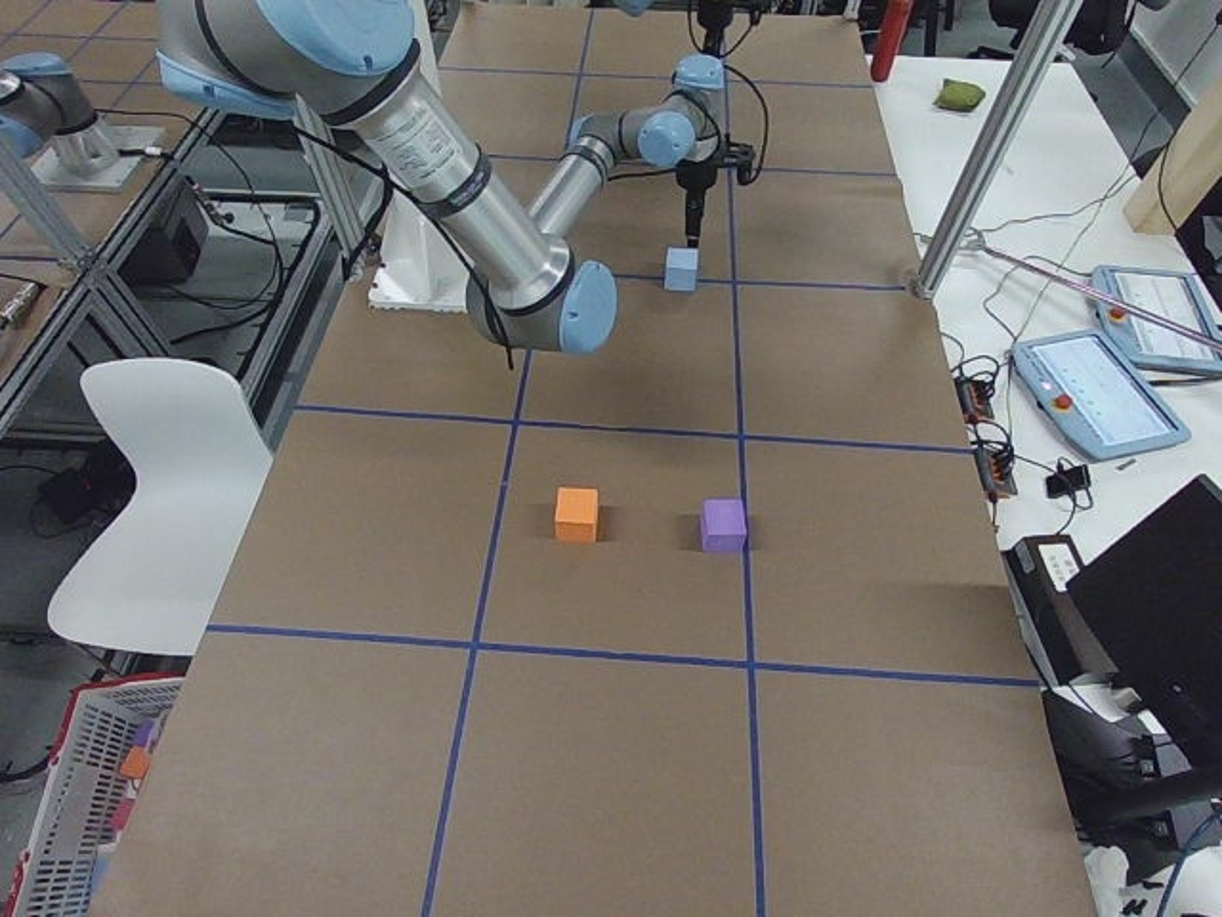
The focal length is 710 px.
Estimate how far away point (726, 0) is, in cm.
139.2
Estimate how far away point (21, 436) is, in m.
2.08
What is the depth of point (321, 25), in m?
0.55
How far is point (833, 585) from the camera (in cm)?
106.9
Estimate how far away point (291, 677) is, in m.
0.99
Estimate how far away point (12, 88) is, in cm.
146.2
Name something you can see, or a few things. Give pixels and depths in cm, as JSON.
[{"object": "white plastic basket", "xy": [113, 725], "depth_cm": 166.4}, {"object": "green cloth bag", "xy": [955, 94], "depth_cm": 201.4}, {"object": "black laptop", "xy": [1152, 600], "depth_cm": 87.6}, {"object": "red fire extinguisher", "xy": [892, 27], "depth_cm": 200.8}]
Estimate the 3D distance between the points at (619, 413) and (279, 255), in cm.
183.7
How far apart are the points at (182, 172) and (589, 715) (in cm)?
171.2
